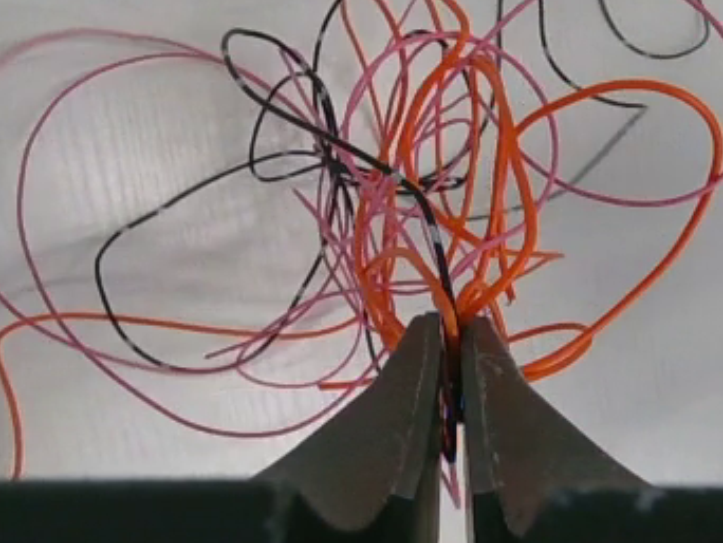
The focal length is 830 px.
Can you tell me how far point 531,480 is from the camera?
7.6cm

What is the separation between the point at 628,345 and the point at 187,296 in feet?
0.648

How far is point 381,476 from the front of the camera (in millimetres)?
79

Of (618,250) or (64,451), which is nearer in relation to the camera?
(64,451)

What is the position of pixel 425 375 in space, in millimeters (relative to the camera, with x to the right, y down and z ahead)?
(8, 14, 110)

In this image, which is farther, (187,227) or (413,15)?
(413,15)

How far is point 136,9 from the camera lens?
272 millimetres

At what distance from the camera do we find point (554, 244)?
344 millimetres

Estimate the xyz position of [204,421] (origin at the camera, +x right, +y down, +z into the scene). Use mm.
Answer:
(-55, 52, 294)

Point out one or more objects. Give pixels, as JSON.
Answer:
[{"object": "cables", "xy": [457, 161]}]

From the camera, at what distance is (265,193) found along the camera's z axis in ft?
0.964

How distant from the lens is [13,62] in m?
0.260

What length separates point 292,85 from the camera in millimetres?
294

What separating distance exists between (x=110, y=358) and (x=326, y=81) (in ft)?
0.393

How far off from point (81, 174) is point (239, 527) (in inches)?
10.03

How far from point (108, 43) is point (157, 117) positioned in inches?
1.07

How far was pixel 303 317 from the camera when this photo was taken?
30.4cm

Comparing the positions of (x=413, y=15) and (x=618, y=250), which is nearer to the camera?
(x=413, y=15)
